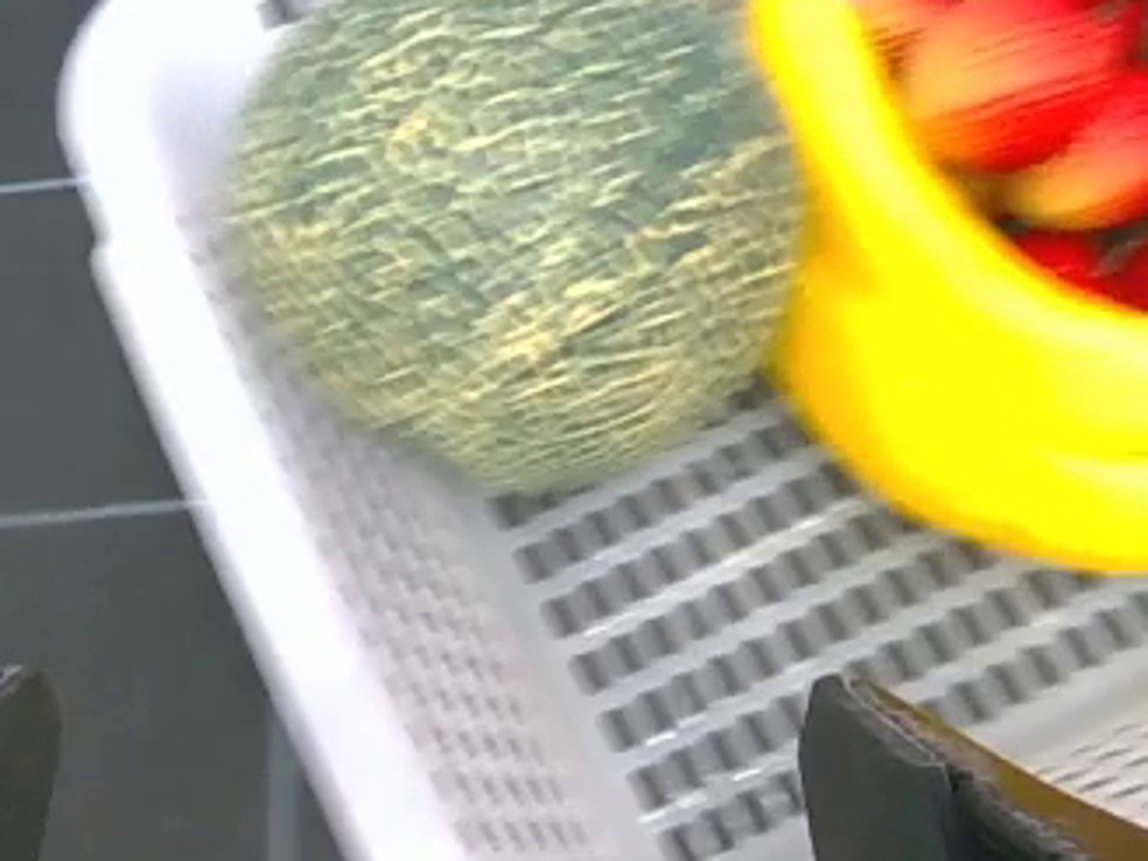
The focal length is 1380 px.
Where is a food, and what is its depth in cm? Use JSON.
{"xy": [516, 204], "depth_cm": 23.9}
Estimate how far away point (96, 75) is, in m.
0.29
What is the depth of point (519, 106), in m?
0.24
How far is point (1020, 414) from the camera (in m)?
0.27
